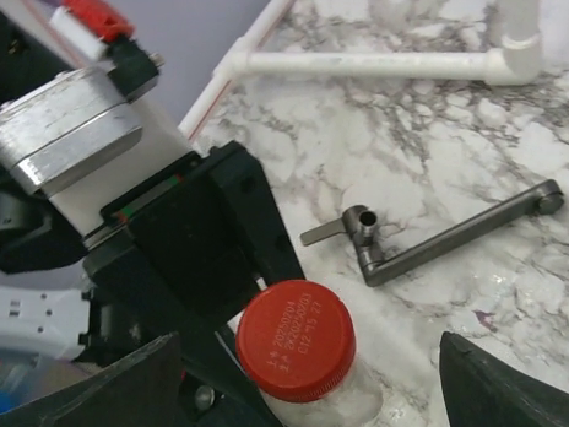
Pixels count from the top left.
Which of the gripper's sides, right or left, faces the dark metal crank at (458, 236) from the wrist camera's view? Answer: right
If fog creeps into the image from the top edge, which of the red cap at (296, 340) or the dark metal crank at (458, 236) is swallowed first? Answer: the dark metal crank
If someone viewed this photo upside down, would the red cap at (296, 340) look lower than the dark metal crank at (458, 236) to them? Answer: no
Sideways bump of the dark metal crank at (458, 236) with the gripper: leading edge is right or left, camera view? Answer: right
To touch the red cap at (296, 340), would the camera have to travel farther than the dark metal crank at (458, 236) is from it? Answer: no
